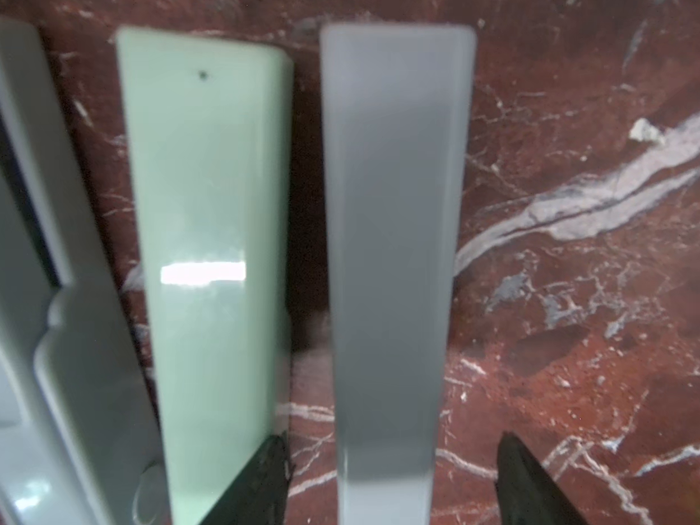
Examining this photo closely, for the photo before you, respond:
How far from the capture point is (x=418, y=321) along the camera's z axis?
0.082 metres

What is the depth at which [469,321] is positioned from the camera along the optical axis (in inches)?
4.77

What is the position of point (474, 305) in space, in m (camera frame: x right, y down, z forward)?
(0.041, 0.013, 0.119)

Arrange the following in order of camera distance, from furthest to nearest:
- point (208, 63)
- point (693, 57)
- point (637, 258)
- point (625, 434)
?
point (625, 434) → point (637, 258) → point (693, 57) → point (208, 63)

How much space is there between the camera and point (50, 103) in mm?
97

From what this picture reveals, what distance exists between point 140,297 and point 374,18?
0.321 ft

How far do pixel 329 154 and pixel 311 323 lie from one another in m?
0.066

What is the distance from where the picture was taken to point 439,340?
85mm

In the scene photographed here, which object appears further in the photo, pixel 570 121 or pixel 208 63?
pixel 570 121

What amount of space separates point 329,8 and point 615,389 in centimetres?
14.7

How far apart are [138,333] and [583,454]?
161 mm

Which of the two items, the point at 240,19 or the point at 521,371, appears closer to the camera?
the point at 240,19

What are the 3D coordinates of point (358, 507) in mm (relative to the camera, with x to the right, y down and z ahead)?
(3, 62, 107)

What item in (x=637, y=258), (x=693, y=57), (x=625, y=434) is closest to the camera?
(x=693, y=57)

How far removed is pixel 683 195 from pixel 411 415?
0.329ft

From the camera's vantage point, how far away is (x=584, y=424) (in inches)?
5.28

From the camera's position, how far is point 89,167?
0.107m

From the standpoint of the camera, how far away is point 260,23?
0.308 ft

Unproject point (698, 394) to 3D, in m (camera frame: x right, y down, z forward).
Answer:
(0.127, 0.045, 0.127)

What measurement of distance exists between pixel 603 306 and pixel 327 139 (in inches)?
4.14

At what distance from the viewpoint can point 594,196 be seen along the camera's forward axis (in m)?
0.104

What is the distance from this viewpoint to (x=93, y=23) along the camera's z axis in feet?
0.316
